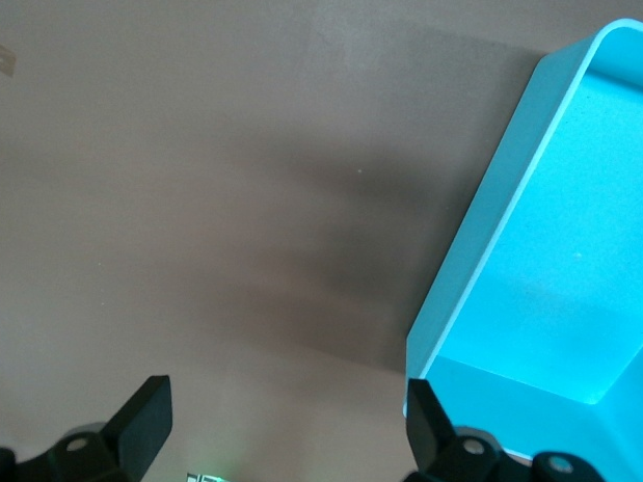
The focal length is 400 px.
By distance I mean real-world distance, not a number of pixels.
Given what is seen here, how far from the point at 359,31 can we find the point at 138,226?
28.8 cm

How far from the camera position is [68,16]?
35.3 centimetres

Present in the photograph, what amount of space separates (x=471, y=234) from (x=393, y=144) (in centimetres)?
10.4

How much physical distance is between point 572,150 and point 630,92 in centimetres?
5.6

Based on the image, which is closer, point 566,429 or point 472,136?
point 472,136

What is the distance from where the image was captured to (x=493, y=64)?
12.96 inches

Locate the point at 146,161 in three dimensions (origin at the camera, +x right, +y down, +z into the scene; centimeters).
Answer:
(-17.2, -7.8, 39.3)

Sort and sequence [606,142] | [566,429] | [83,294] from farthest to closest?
[83,294], [566,429], [606,142]

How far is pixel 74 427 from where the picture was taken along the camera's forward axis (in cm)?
54.2

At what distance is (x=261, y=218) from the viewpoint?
401mm

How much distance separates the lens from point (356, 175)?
1.229 feet

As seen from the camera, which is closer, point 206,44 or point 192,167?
point 206,44

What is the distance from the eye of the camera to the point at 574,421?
404 millimetres

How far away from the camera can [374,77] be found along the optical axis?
343 mm

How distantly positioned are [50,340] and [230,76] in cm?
39.4

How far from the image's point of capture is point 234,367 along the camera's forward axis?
1.550 feet

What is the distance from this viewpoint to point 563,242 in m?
0.372

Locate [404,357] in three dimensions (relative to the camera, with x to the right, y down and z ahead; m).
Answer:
(0.091, 0.128, 0.441)

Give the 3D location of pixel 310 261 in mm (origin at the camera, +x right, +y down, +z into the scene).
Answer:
(-12, 21, 412)

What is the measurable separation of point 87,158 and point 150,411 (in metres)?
0.351

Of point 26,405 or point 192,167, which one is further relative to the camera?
point 26,405

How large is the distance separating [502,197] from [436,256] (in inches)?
4.61

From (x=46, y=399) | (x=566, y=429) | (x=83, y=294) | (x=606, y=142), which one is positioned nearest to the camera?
(x=606, y=142)
